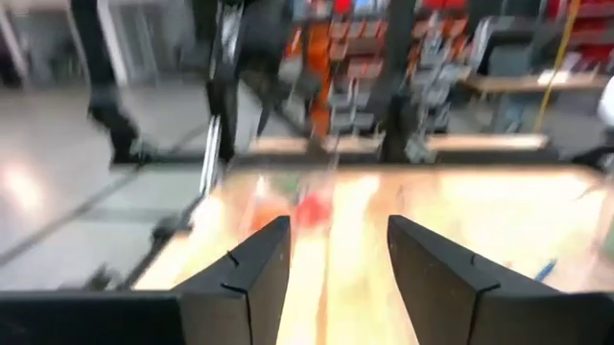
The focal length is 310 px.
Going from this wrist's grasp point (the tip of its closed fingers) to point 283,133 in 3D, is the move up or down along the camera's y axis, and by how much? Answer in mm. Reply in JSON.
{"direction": "up", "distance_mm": 102}

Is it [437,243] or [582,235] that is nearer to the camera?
[437,243]

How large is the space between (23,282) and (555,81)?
3222 millimetres

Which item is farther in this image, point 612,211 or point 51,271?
point 51,271

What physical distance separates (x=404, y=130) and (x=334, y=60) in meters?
1.914

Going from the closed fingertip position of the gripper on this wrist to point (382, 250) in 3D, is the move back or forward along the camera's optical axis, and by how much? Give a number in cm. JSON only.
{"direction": "forward", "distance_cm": 30.3}

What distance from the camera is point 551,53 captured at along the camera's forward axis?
82.79 inches

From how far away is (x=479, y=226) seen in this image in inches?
17.63

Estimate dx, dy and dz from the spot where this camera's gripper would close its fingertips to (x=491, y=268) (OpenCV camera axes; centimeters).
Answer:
(2.9, 0.2, -4.3)

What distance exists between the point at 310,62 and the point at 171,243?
2.291 meters

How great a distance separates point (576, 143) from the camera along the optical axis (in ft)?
8.742

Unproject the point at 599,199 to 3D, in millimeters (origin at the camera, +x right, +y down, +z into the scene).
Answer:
(473, 42, 498)

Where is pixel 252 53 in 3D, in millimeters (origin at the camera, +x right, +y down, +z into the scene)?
(-69, -149, 381)

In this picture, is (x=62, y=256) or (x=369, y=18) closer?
(x=62, y=256)

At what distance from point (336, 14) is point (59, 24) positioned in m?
4.395

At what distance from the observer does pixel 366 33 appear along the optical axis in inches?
85.94

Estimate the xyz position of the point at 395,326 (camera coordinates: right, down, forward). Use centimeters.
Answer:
(8.6, 15.1, 30.5)

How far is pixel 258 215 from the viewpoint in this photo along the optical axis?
1.639ft

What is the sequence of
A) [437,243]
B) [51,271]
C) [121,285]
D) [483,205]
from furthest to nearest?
1. [51,271]
2. [483,205]
3. [121,285]
4. [437,243]

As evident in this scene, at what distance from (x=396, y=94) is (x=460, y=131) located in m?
2.887

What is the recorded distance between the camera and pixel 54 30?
4.344 meters

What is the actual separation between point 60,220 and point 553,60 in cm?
359.8

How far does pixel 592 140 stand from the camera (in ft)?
8.808

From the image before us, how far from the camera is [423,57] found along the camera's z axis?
2.027m

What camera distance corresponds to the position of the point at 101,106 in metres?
0.625

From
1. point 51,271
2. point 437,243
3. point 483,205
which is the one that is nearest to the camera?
point 437,243

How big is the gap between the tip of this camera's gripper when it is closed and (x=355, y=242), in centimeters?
33.4
